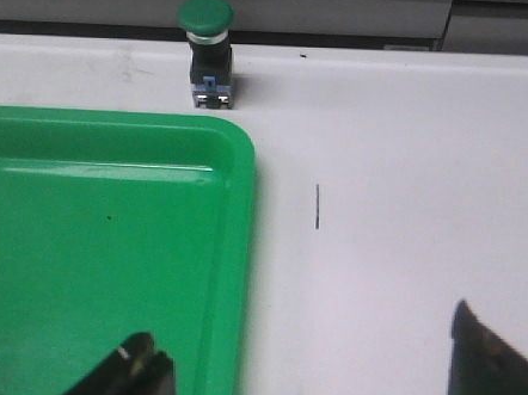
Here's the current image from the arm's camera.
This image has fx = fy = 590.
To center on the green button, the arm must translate left.
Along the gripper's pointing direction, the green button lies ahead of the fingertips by 319 millimeters.
